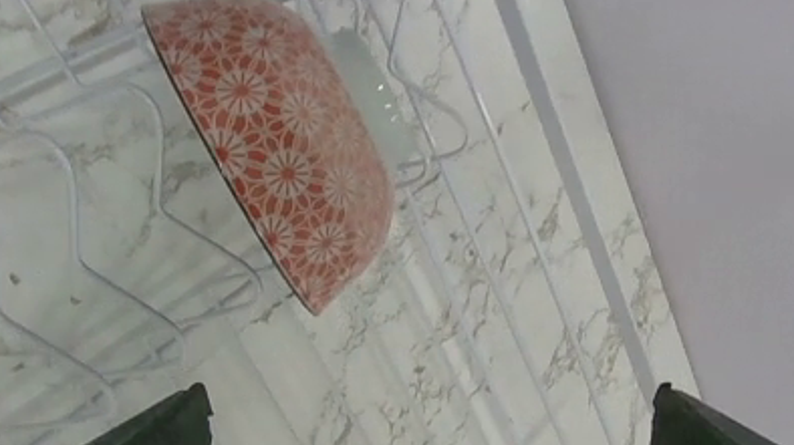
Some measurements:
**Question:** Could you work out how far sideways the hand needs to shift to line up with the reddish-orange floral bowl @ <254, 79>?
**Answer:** 0.049 m left.

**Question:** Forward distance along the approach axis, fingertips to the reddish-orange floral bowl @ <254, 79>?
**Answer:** 0.111 m.

